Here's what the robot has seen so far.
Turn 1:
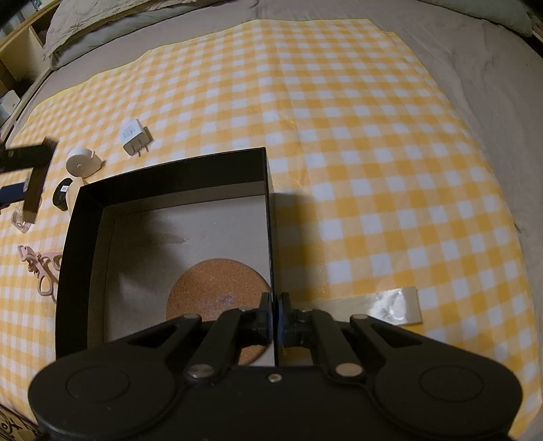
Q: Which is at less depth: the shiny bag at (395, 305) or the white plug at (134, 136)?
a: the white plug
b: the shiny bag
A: b
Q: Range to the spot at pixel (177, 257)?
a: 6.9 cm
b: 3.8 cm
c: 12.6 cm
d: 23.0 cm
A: d
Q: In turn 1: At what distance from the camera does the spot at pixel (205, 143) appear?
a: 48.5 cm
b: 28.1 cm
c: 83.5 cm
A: b
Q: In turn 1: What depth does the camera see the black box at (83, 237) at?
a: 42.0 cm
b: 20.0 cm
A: b
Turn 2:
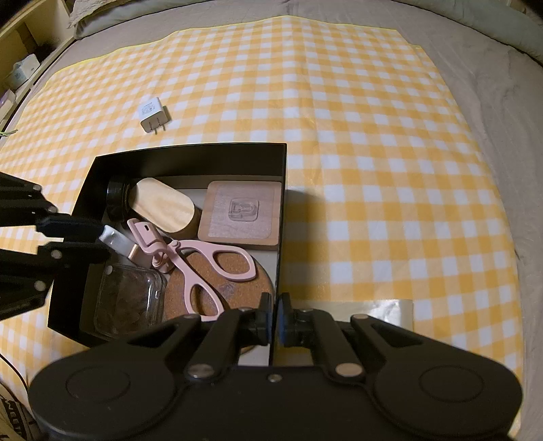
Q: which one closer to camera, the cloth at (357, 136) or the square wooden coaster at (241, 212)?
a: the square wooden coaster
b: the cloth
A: a
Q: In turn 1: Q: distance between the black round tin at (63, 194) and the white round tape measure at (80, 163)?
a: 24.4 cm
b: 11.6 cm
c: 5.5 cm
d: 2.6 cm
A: c
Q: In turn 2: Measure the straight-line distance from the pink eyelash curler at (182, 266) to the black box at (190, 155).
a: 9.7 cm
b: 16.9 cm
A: a
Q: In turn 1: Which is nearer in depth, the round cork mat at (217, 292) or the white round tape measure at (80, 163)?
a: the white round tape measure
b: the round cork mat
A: b
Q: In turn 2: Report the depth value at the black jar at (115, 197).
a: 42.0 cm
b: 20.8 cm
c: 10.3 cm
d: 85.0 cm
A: b
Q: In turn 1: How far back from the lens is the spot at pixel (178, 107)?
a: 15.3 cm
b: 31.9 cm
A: b
